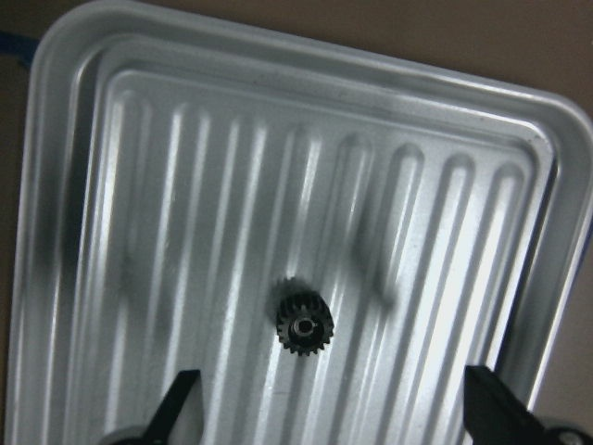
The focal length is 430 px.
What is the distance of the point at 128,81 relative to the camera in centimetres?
15.0

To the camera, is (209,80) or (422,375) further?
(422,375)

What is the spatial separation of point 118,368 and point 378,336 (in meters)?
0.105

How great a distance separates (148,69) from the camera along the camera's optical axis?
15.0 cm

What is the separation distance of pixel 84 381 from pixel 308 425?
0.092 meters

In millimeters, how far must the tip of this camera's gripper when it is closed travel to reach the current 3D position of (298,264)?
44

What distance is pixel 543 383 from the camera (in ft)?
0.612

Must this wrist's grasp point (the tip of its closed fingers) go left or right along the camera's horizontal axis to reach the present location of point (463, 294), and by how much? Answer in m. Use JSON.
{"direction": "right", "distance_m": 0.056}

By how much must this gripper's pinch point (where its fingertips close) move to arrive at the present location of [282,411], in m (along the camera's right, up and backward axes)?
(-0.019, -0.021, -0.019)

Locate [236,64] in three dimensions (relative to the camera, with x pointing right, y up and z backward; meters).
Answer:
(-0.022, 0.056, -0.152)

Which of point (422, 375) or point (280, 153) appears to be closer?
point (280, 153)

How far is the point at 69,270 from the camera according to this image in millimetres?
161

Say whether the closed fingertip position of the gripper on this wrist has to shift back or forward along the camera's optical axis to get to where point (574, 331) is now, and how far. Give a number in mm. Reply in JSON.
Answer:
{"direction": "forward", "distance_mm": 23}

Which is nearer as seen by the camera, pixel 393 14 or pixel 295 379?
pixel 393 14

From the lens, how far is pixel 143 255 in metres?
0.162

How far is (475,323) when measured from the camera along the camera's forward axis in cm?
17.9

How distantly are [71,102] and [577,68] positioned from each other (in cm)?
18.6

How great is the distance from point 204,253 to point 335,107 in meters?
0.074

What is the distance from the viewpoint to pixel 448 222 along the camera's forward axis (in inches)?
6.68

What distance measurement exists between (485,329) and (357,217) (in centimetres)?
7.4

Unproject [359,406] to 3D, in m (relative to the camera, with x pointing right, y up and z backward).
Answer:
(0.026, -0.077, -0.181)

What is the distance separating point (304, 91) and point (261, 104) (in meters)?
0.016

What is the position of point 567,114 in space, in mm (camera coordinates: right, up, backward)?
(101, 41, -161)

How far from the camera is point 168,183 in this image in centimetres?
15.8

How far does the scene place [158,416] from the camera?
0.379 ft
